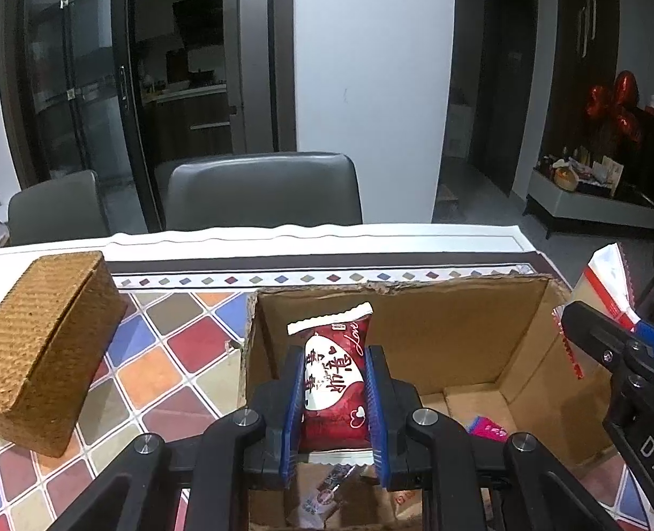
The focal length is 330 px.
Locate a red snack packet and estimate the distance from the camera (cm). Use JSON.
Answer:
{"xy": [336, 379], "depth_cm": 10.0}

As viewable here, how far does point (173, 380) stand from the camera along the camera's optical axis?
317mm

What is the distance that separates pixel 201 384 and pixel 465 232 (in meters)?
0.50

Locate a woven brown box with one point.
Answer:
[44, 347]

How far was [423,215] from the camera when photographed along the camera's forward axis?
1.43 metres

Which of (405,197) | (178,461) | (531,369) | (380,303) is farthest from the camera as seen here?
(405,197)

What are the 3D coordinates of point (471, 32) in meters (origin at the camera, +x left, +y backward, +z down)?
(-1.465, -2.528, -2.406)

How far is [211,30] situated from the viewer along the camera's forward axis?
2.59 meters

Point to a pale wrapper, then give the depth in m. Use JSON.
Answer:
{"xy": [322, 494], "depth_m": 0.210}

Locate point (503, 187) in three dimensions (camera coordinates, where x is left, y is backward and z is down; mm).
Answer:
(-1571, -2586, -708)

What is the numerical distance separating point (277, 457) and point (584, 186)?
8.031 feet

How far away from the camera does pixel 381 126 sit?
1.18 metres

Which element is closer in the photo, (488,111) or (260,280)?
(260,280)

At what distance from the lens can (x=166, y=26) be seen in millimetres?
2401

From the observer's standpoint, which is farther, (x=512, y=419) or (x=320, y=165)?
(x=320, y=165)

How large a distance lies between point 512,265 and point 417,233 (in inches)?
6.91

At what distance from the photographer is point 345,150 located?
1241 mm

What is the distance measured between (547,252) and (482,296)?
2074mm

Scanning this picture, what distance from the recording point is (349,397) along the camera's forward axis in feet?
0.31

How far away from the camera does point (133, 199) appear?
4.727 feet

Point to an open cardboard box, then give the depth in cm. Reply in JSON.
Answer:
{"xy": [451, 331], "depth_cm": 24.1}
